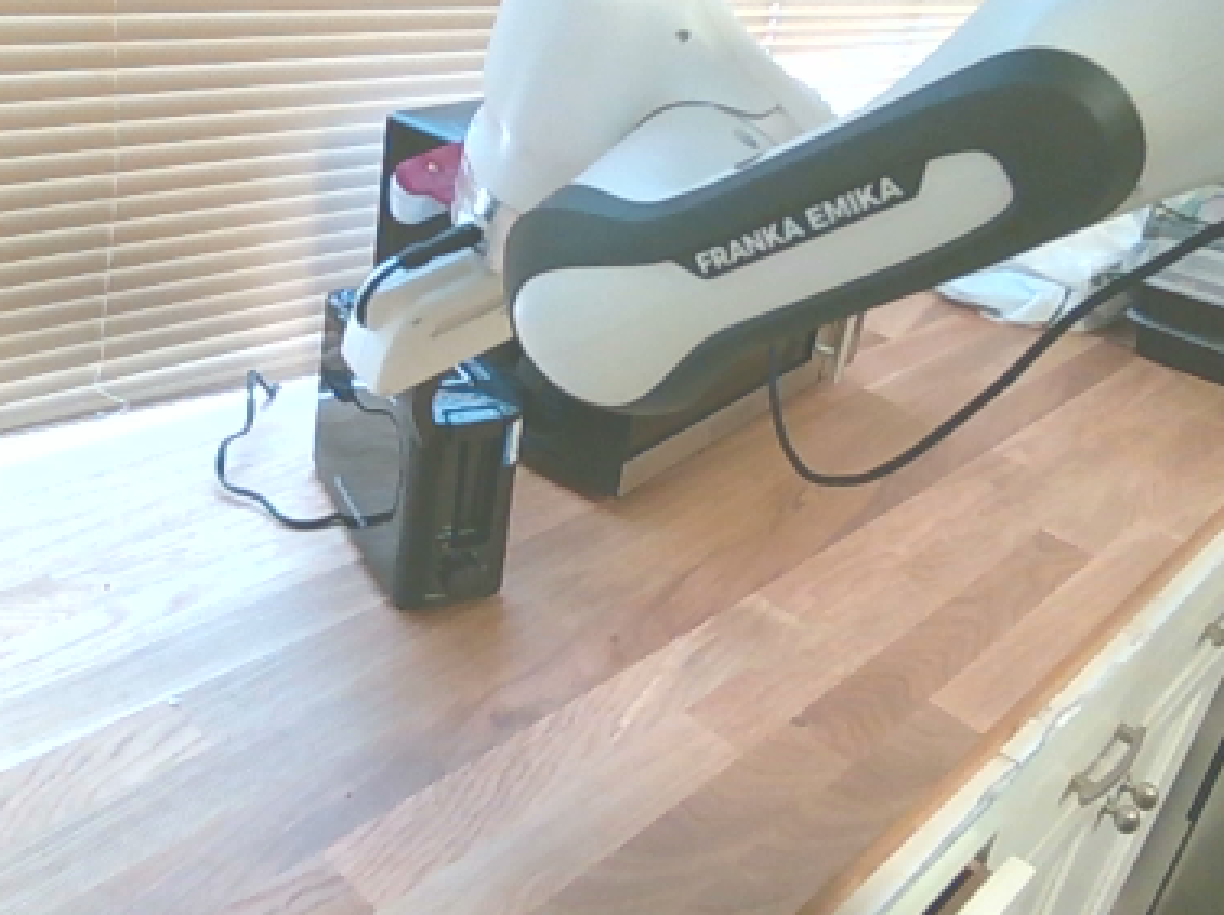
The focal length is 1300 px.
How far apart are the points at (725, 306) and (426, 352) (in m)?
0.245
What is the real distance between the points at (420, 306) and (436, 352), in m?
0.051
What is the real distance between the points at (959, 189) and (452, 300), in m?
0.304
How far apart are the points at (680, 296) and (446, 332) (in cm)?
22.4
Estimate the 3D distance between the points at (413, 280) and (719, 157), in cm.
18.3
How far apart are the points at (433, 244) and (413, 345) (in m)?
0.058
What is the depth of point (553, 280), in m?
0.494
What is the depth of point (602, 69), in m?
0.537
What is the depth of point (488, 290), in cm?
66.1
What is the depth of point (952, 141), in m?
0.393
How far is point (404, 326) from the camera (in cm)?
63.6
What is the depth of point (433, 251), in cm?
62.7
